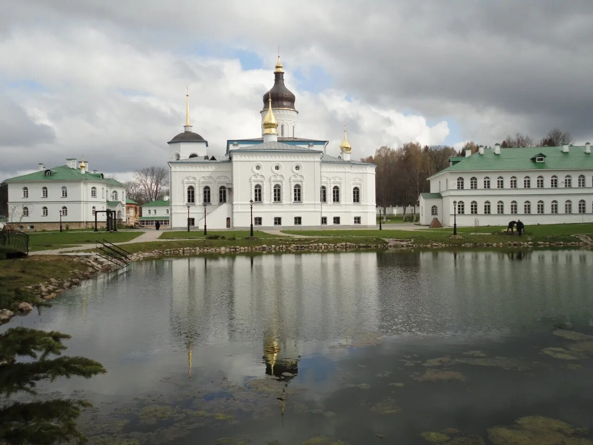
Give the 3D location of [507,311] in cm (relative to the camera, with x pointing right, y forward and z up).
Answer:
(534, 1269, -226)

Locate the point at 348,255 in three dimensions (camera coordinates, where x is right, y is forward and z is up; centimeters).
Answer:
(303, 2936, -192)

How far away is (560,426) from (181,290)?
12699 millimetres

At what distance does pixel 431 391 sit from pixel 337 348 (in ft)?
8.34

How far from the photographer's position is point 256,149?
50.2 m

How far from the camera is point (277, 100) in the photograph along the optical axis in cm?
6056

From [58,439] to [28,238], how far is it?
739 inches

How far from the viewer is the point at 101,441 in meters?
6.24

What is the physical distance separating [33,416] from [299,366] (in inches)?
202

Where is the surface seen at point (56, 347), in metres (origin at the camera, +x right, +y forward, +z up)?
(-2.26, 4.71, -1.18)

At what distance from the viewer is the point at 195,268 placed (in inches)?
927

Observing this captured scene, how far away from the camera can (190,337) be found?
35.4 feet

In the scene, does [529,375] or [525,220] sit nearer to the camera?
[529,375]

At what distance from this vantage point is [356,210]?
177 ft

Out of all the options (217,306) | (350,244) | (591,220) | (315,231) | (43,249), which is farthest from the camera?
(591,220)

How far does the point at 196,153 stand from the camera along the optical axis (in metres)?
61.0

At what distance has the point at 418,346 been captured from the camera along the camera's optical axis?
9.86 meters

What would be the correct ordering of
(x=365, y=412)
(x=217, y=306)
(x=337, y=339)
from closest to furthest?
(x=365, y=412), (x=337, y=339), (x=217, y=306)

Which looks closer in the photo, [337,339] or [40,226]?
[337,339]

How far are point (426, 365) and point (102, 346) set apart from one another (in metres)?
6.38

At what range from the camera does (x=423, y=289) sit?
53.2 feet

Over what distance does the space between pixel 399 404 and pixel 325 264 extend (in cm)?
1705

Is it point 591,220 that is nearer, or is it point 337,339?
point 337,339
